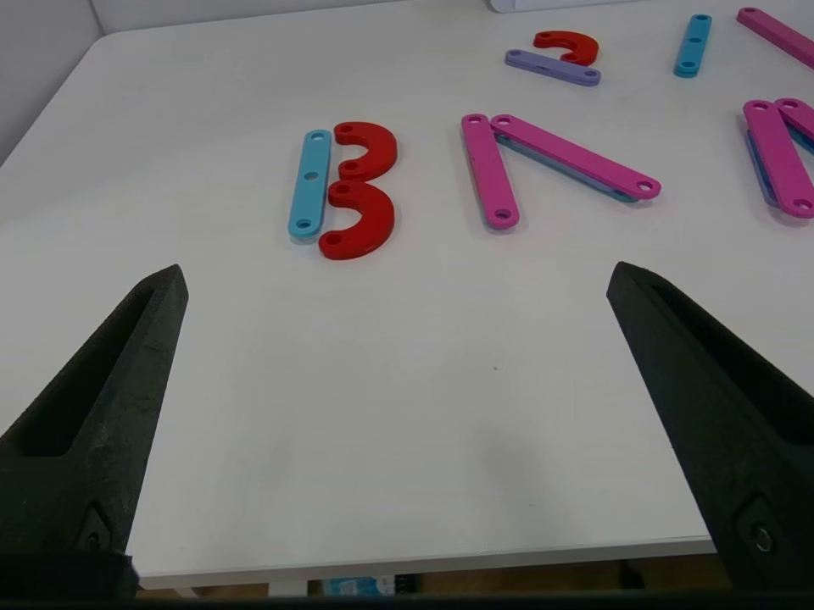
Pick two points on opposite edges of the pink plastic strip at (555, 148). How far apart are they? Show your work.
Real size ≈ 12.2 cm
Endpoints: (492, 120), (657, 194)
Size in the image = √((657 - 492)² + (194 - 120)²) = 181 px
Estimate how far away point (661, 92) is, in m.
0.407
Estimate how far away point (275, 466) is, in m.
0.240
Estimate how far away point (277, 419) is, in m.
0.255
